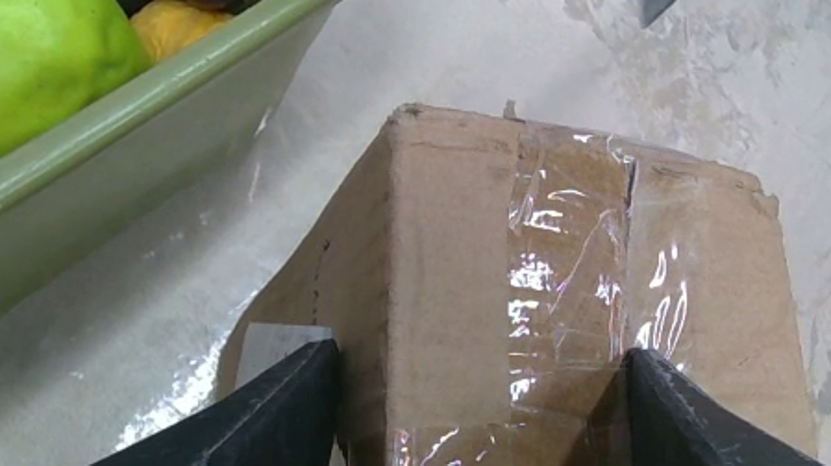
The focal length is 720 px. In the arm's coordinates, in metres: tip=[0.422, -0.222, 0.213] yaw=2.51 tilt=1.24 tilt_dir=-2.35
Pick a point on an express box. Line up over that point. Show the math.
Express box: pixel (472, 274)
Spot straight below the gripper: (481, 361)
Gap right in the picture ≈ -0.010 m
Gap up in the picture ≈ 0.011 m
Picture right, in the arm's axes = (cos(yaw), sin(yaw)) = (cos(2.51), sin(2.51)) = (-0.807, 0.590)
Picture up, in the arm's axes = (-sin(yaw), cos(yaw)) = (-0.590, -0.807)
Move = gap right × picture right + gap up × picture up = -0.010 × (-0.807, 0.590) + 0.011 × (-0.590, -0.807) = (0.002, -0.015) m
Target = tip + move = (0.422, -0.222) + (0.002, -0.015) = (0.424, -0.237) m
Distance to move = √(0.002² + (-0.015)²) = 0.015 m
Lined up to begin with (within 0.02 m)? 0.015 < 0.02, so yes
